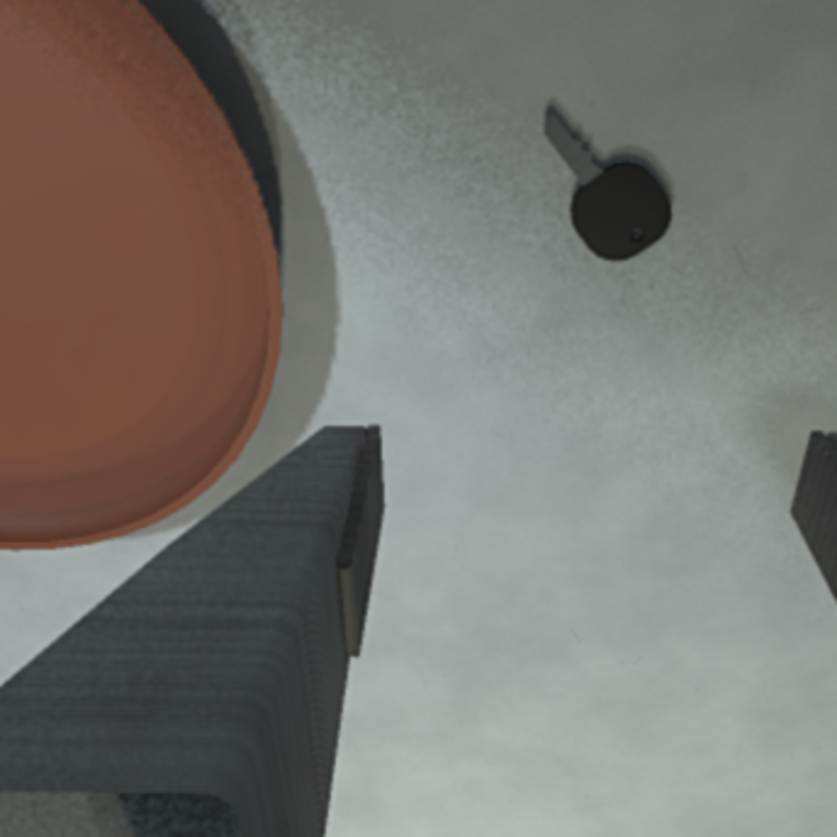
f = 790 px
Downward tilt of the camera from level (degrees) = 54
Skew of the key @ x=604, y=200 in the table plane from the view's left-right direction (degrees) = 49
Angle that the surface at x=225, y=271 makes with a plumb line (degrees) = 73
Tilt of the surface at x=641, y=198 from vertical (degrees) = 90
